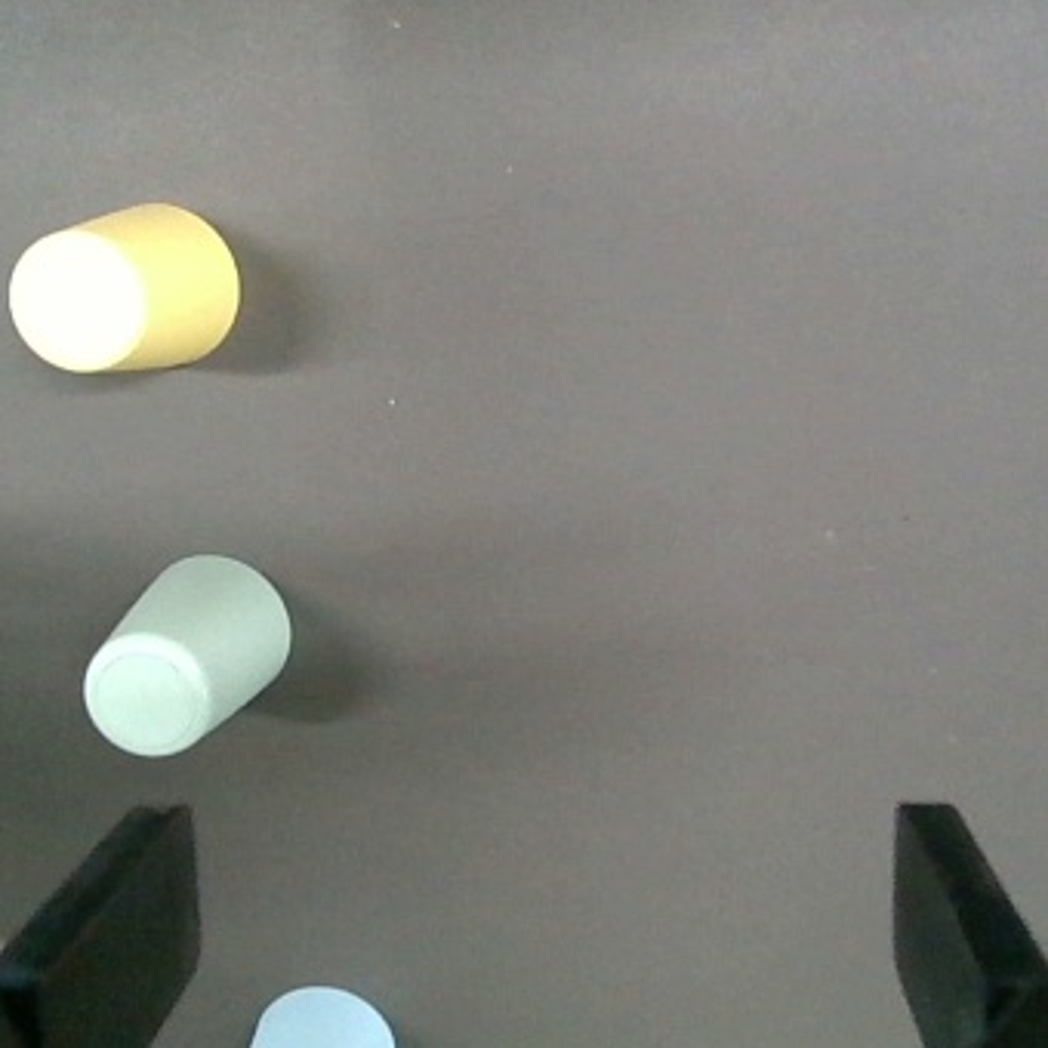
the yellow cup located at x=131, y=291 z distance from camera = 476 mm
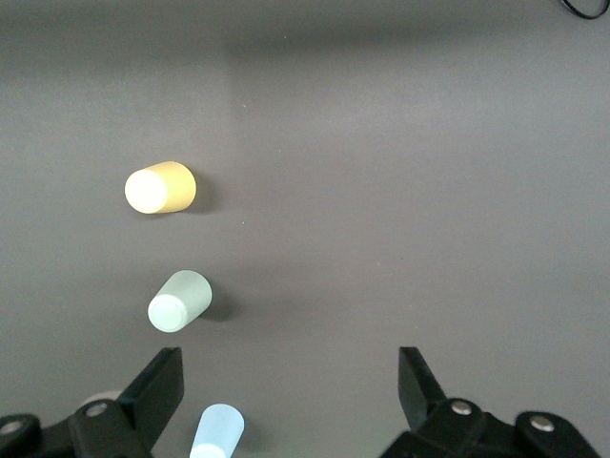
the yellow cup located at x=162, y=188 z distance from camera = 475 mm
